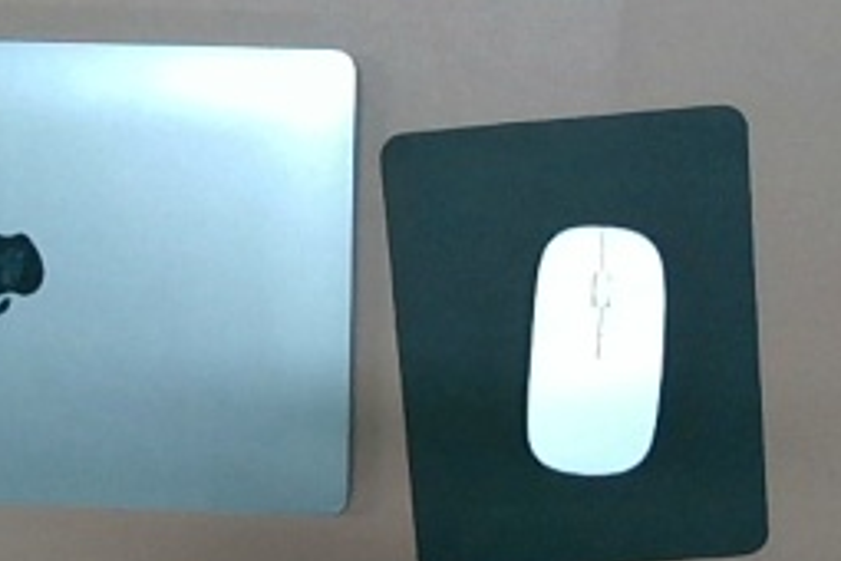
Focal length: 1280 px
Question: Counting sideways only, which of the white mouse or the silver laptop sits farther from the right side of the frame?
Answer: The silver laptop

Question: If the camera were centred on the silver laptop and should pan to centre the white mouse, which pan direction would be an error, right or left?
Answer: Left

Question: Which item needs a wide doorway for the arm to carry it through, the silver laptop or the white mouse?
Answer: The silver laptop

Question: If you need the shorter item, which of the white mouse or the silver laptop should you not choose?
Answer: The silver laptop

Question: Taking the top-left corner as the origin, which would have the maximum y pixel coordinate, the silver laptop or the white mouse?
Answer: The white mouse

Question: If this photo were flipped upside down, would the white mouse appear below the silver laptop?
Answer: No

